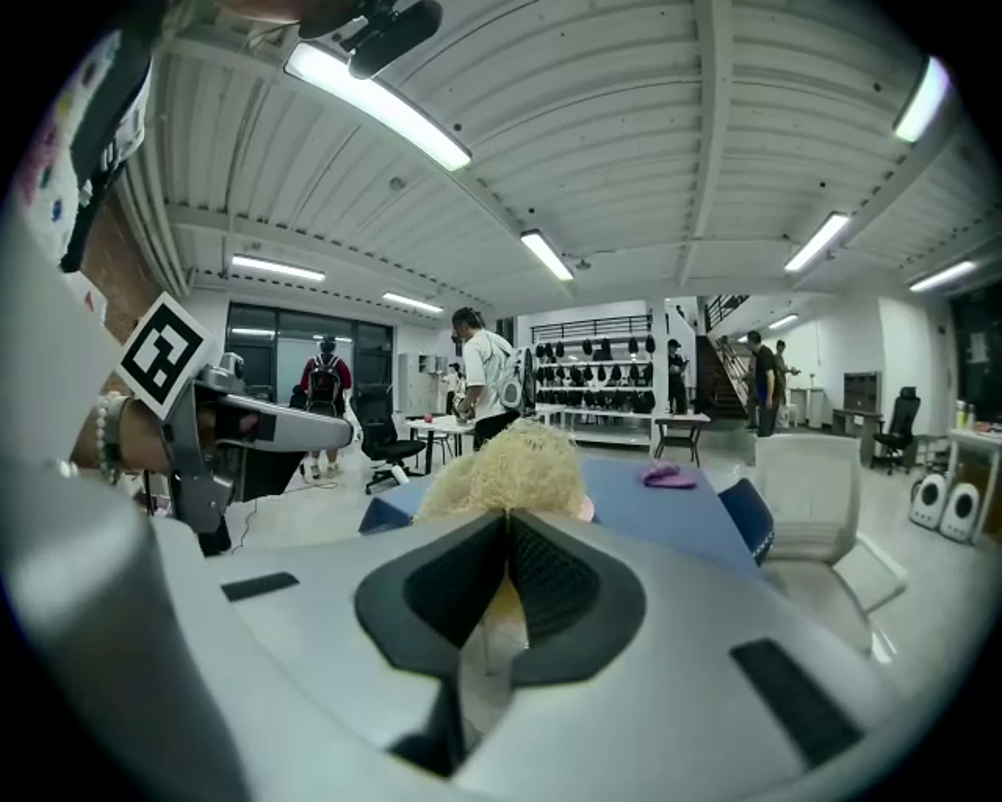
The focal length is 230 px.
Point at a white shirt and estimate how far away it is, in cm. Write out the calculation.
Pixel: (486, 354)
Endpoints: (487, 331), (487, 417)
Apparent span = 417 − 331 = 86 px
True span ≈ 55.4 cm
Distance from the camera = focal length × true span / apparent span = 230 × 55.4 / 86 = 148.2 cm
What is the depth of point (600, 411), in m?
3.51
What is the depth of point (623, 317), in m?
3.97
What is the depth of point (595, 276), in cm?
333.2
